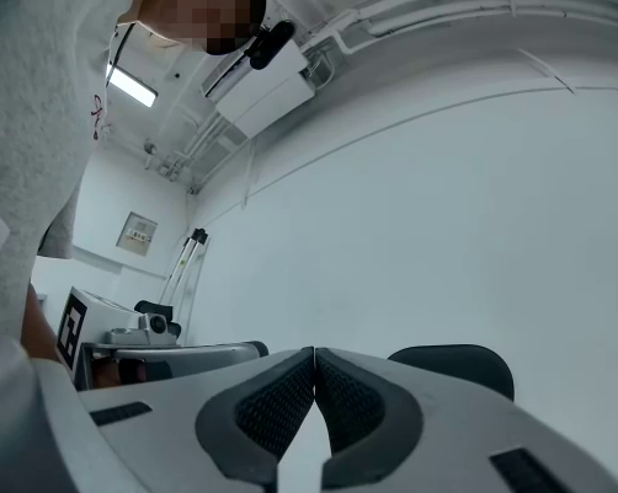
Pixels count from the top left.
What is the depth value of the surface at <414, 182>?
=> 72.9 centimetres
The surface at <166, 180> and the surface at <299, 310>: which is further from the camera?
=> the surface at <166, 180>
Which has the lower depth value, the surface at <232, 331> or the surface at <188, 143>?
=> the surface at <232, 331>
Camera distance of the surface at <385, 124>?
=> 95.3 centimetres
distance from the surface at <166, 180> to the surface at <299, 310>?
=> 297.3 centimetres
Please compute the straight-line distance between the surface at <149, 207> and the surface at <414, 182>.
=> 306.4 centimetres
